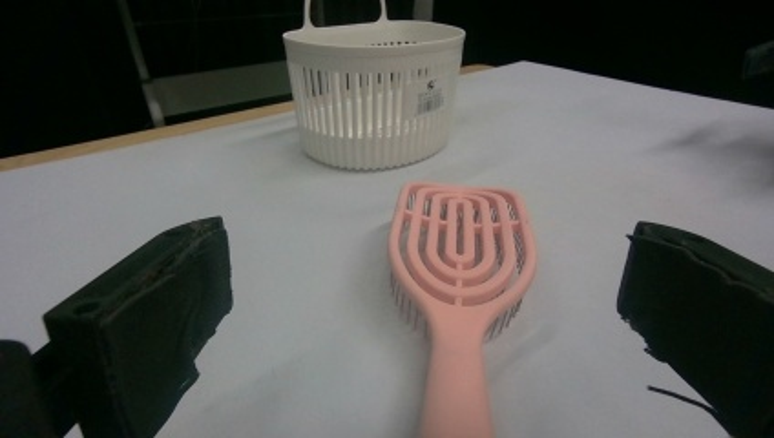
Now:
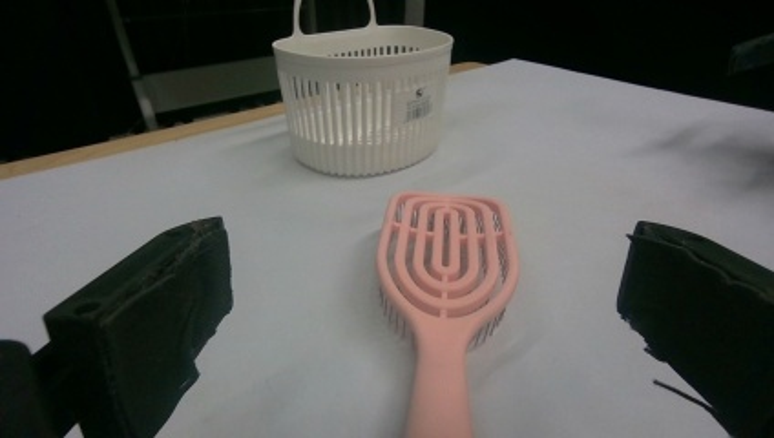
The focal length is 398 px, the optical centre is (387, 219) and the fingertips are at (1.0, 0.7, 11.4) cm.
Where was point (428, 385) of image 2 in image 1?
[443, 374]
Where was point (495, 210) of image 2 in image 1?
[510, 201]
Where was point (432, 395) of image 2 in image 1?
[448, 383]
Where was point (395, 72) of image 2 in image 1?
[406, 62]
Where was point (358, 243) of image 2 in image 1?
[368, 236]
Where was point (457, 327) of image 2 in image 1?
[473, 315]
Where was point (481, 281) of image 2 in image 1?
[496, 270]
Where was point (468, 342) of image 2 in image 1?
[484, 331]
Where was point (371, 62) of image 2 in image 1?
[382, 52]
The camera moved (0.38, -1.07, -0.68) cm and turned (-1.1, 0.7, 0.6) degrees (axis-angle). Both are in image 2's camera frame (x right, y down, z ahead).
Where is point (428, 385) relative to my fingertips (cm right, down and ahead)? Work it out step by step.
Match in image 1: (443, 374)
Lens distortion: small
Without the rotation = (443, 374) rotated by (1.1, -0.7, -0.6) degrees = (439, 364)
Parallax in y = 364 - 385 = -21 px
Pixels from centre = 364 - 219 = 145 px
Depth = (focal length * move down - pixels from centre * move ahead) / parallax = (398 * (-1.07) - 145 * (-0.68)) / (-21) = (-425.86 - (-98.6)) / (-21) = -327.26 / (-21) = 15.6 cm
Right of the camera = (x - centre x) * depth / focal length = (428 - 387) * 15.6 / 398 = 1.6 cm
Down from the camera = (y - centre y) * depth / focal length = (385 - 219) * 15.6 / 398 = 6.5 cm
Offset = (right, down, depth) - fingertips = (1.6, 6.5, 15.6) - (1.0, 0.7, 11.4) = (0.6, 5.8, 4.2) cm
Would closing now pinch that exact spot? no
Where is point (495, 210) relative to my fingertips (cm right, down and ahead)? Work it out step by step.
Match in image 1: (510, 201)
Lens distortion: small
Without the rotation = (510, 201) rotated by (1.1, -0.7, -0.6) degrees = (505, 192)
Parallax in y = 192 - 210 = -18 px
Pixels from centre = 192 - 219 = -27 px
Depth = (focal length * move down - pixels from centre * move ahead) / parallax = (398 * (-1.07) - (-27) * (-0.68)) / (-18) = (-425.86 - 18.36) / (-18) = -444.22 / (-18) = 24.7 cm
Right of the camera = (x - centre x) * depth / focal length = (495 - 387) * 24.7 / 398 = 6.7 cm
Down from the camera = (y - centre y) * depth / focal length = (210 - 219) * 24.7 / 398 = -0.6 cm
Offset = (right, down, depth) - fingertips = (6.7, -0.6, 24.7) - (1.0, 0.7, 11.4) = (5.7, -1.3, 13.3) cm
Would closing now pinch that exact spot? no
